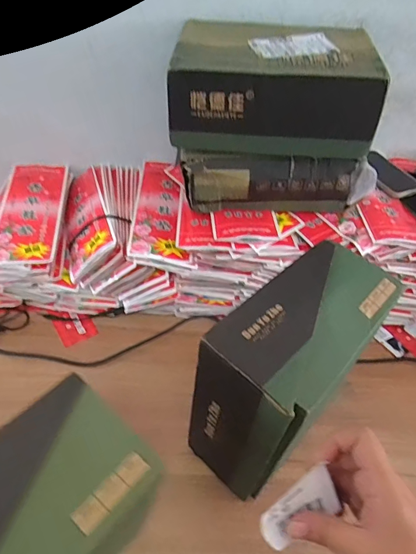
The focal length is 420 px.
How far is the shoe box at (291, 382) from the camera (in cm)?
62.0
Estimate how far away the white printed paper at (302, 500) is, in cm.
30.7
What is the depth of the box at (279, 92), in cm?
70.2
